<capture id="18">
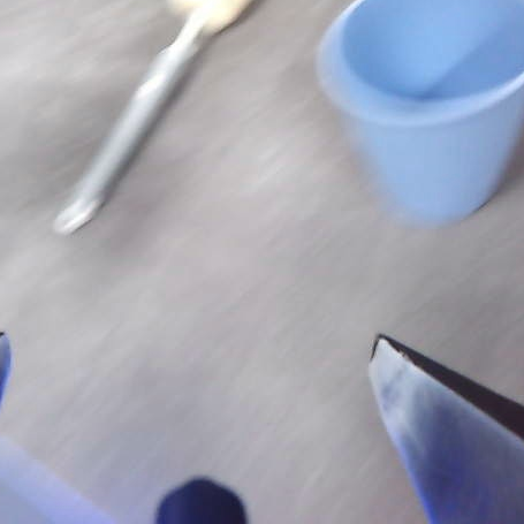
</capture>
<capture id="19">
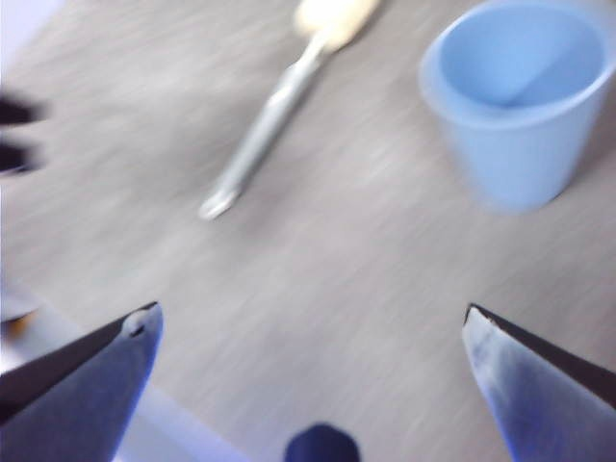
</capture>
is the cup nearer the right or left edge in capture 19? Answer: right
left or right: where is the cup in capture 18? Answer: right
